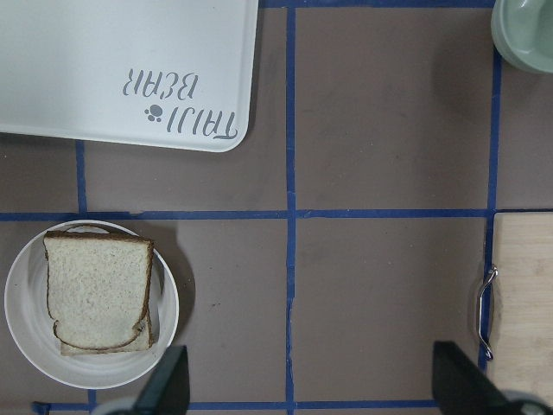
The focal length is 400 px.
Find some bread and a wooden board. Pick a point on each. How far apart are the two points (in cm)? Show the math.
Bread: at (98, 271), depth: about 44.0 cm
Wooden board: at (521, 367), depth: about 48.2 cm
Gap in the image plane: about 50.8 cm
Depth gap = 48.2 - 44.0 = 4.2 cm
Straight-line distance = sqrt(gap in the image plane^2 + depth gap^2) = sqrt(50.8^2 + 4.2^2) = 51.0 cm
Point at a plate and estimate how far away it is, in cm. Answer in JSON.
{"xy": [29, 322], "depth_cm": 47.7}
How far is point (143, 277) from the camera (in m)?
0.445
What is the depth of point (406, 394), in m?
0.498
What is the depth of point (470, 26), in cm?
45.6
